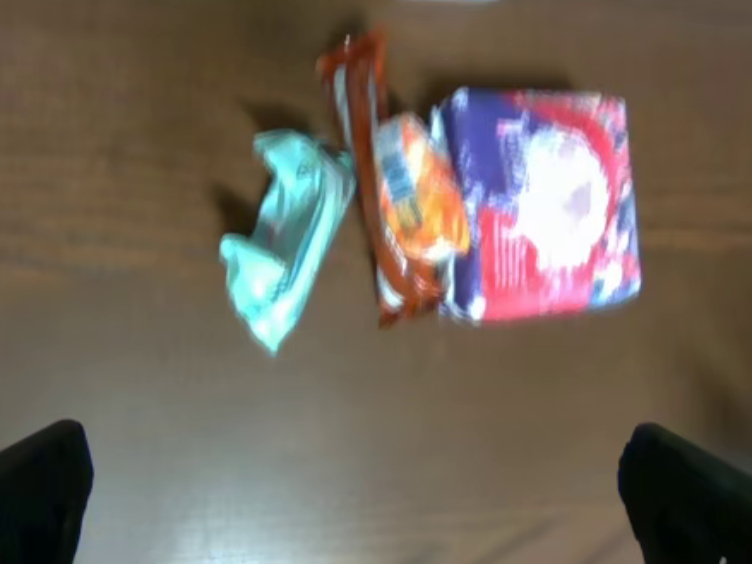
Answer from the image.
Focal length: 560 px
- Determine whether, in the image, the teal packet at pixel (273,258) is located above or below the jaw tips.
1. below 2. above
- 2. above
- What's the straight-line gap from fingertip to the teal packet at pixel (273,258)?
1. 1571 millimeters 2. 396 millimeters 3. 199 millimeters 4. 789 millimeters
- 3. 199 millimeters
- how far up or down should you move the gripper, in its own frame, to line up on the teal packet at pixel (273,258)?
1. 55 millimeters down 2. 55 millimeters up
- 1. 55 millimeters down
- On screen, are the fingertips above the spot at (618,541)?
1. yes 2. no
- 1. yes
